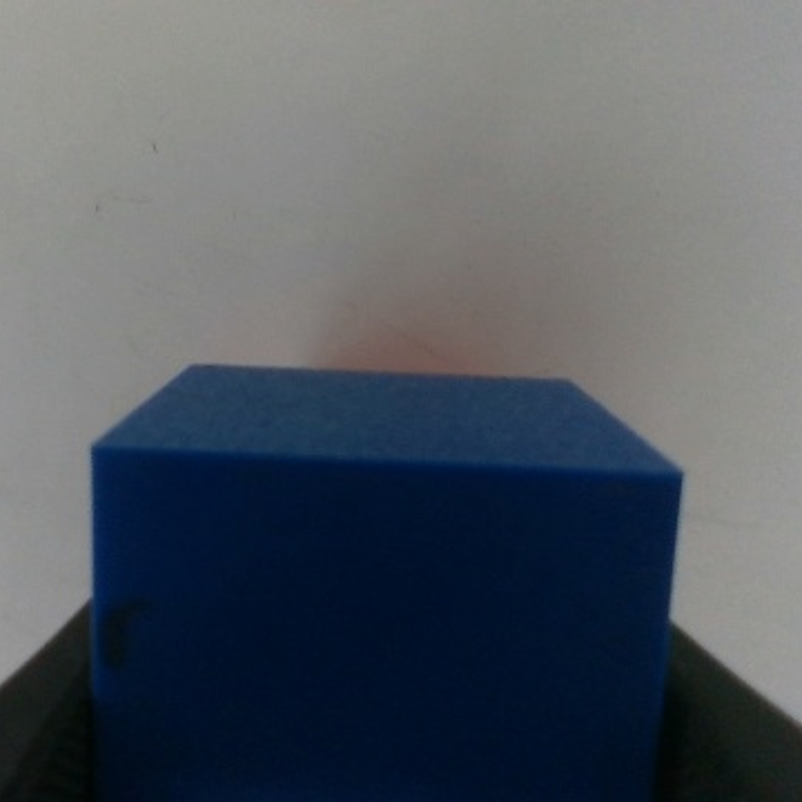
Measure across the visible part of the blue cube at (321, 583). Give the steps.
True size ≈ 5.4 cm
Edges: (94, 583), (671, 583)
Size in pixels = 671 − 94 = 577 px
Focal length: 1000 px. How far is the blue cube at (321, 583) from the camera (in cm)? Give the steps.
Depth = focal length × true size / size in pixels = 1000 × 5.4 / 577 = 9.4 cm
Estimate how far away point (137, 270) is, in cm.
23.0
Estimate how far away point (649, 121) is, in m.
0.226
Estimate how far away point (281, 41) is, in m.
0.228
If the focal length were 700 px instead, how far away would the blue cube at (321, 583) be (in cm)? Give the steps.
Depth = focal length × true size / size in pixels = 700 × 5.4 / 577 = 6.6 cm
